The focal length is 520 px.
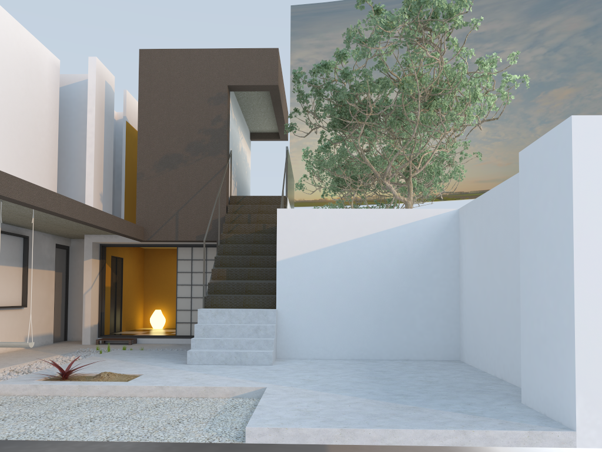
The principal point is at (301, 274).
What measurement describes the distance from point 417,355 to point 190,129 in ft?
19.9

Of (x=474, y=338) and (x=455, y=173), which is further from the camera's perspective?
(x=455, y=173)

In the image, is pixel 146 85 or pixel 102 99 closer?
pixel 146 85

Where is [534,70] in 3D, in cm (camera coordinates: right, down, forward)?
(872, -761, 1937)

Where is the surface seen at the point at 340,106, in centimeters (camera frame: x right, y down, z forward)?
(78, -336, 1037)

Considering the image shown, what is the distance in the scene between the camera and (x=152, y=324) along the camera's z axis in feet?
43.0

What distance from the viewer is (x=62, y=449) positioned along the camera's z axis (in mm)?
5657

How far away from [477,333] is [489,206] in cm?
167

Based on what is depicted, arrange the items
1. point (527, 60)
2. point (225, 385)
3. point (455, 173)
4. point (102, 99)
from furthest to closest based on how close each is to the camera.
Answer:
point (527, 60) > point (455, 173) > point (102, 99) > point (225, 385)

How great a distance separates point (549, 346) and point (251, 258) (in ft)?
18.0

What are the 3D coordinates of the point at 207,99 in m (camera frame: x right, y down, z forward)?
(-1.81, -3.41, 10.09)

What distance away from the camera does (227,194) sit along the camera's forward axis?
33.2 ft

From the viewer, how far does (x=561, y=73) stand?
742 inches

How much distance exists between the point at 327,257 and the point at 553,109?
15.4 meters

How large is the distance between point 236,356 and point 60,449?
2344mm

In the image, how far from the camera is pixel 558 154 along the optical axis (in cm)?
393

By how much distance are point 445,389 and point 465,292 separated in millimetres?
2472

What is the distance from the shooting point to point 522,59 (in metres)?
19.6

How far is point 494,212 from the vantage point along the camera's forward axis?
20.3 ft

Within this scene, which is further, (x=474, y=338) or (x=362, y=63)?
(x=362, y=63)

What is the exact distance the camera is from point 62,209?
267 inches

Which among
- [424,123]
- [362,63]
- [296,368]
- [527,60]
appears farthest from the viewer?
[362,63]

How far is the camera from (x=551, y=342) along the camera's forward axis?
404 centimetres
